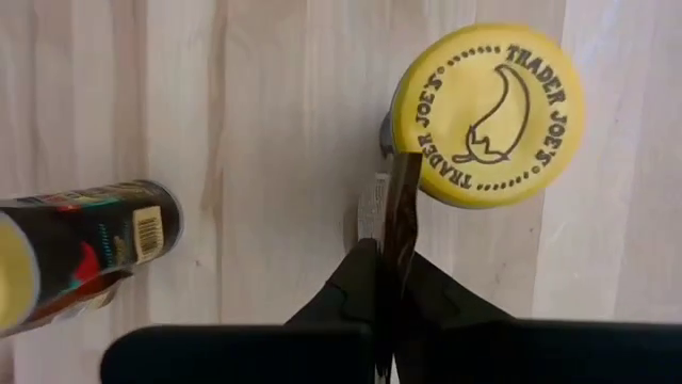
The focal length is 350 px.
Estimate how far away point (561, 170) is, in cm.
8.8
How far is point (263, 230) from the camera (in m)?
0.206
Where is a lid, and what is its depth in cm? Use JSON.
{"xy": [488, 108], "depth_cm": 8.8}
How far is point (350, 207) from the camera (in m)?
0.202
